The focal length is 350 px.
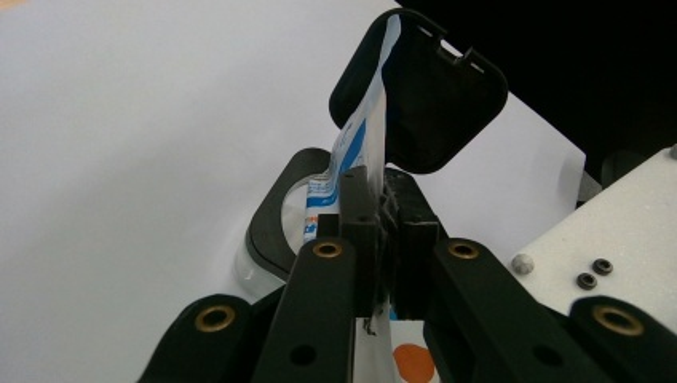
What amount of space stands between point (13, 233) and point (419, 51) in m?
0.243

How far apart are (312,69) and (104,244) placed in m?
0.232

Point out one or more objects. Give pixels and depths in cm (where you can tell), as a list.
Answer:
- thin bag (360, 139)
- rounded black plate (419, 88): 16.8 cm

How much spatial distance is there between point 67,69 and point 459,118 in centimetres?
27.4

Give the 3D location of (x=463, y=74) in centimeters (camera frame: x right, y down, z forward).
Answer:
(5.7, -5.4, 15.8)

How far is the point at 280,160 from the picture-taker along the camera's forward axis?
28.2 cm

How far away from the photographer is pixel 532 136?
0.428 m

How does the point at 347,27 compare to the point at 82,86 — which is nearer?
the point at 82,86

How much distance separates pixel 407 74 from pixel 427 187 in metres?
0.177

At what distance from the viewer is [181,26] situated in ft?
1.002

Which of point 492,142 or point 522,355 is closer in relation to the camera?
point 522,355

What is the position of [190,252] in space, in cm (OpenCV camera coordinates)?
(-9.7, 4.0, 22.6)

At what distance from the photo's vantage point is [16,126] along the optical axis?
222mm

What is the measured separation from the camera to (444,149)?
181mm

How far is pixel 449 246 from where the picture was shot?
77 millimetres

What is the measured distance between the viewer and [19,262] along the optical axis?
19.2 centimetres

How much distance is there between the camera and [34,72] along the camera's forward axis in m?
0.241

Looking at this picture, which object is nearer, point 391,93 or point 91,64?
point 391,93
